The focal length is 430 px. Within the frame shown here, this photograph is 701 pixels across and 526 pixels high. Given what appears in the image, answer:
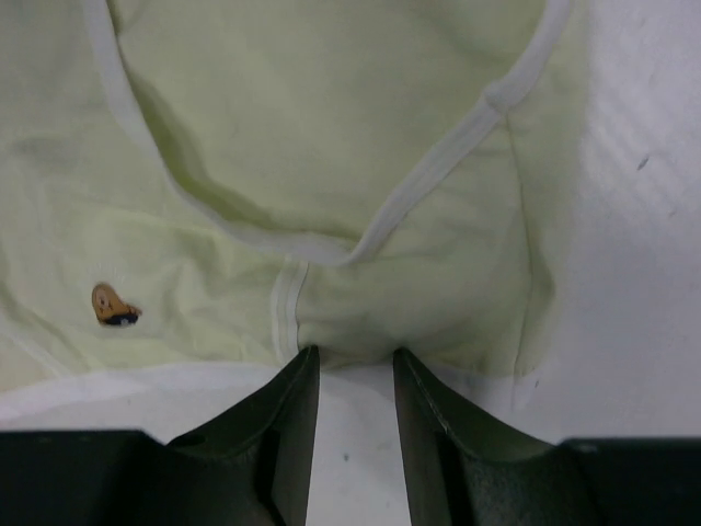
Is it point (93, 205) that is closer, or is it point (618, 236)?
point (618, 236)

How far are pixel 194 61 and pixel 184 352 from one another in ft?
0.37

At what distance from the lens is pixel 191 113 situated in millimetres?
134

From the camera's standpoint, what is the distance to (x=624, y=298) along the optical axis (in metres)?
0.13

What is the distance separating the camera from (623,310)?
0.421 ft

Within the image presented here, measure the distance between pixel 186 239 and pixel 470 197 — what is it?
0.330ft

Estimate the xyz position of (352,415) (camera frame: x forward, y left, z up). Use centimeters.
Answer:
(17.5, 0.3, -5.9)

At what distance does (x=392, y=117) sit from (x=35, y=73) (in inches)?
4.85

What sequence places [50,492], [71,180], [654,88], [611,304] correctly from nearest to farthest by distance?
[50,492]
[654,88]
[611,304]
[71,180]

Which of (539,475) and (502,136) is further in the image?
(502,136)

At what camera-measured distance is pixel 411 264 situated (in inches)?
5.50

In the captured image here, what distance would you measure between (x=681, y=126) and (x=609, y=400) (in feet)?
0.29

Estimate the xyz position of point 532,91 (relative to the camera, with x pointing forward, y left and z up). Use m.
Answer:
(0.110, -0.044, 0.046)

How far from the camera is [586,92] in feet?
0.35

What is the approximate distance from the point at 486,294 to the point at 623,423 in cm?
6.6

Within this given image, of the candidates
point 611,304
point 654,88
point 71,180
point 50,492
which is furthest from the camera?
point 71,180

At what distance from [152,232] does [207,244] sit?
0.02m

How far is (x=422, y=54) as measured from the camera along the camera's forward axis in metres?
0.11

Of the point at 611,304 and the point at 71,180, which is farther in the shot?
the point at 71,180

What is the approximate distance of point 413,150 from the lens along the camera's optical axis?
0.399 ft

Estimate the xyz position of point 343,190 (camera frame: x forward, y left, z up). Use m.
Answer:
(0.132, 0.005, 0.024)

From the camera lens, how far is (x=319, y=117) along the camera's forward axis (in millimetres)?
125

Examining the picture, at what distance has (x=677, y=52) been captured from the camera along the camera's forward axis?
0.326 ft
